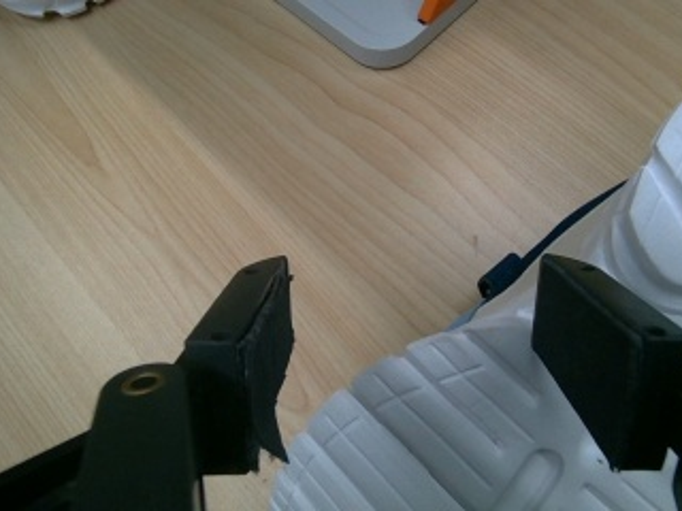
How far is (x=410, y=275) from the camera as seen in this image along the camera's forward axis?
0.20 metres

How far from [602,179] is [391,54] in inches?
4.66

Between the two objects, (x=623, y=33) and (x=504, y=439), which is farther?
(x=623, y=33)

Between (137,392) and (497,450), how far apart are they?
8.6 cm

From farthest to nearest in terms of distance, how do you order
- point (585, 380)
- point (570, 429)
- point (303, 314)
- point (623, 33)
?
point (623, 33) > point (303, 314) > point (570, 429) > point (585, 380)

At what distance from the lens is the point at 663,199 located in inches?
3.87

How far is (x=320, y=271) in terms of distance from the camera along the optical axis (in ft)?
0.68

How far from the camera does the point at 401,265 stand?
0.20 m

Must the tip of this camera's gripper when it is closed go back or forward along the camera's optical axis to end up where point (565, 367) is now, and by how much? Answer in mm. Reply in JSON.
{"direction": "back", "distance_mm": 29}

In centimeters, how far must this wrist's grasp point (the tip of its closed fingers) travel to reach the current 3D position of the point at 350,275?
9.4

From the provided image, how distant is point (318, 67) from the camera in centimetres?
24.0

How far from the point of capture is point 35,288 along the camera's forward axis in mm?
216

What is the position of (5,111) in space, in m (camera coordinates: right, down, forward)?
(-0.171, -0.074, 0.248)

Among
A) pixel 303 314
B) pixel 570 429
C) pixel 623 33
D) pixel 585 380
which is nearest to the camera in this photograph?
pixel 585 380

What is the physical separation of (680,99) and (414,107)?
133 mm

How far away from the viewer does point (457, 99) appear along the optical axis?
0.23m

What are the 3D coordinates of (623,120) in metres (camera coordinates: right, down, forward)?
(0.139, -0.066, 0.217)

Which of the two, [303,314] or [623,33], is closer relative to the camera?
[303,314]

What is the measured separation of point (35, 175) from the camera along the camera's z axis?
23.4 centimetres

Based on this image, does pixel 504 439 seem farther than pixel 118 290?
No

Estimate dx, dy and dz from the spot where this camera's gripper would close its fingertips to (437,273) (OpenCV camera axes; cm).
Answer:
(2.6, -0.1, 9.0)

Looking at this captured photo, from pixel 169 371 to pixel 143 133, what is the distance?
0.651ft

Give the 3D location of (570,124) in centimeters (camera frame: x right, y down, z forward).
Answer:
(11.2, -6.4, 21.8)

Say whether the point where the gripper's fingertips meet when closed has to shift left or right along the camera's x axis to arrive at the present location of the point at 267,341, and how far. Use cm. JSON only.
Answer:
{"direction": "left", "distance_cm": 2.9}

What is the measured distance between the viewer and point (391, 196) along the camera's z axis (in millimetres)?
215

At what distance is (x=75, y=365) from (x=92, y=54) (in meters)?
0.16

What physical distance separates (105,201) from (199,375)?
0.609 ft
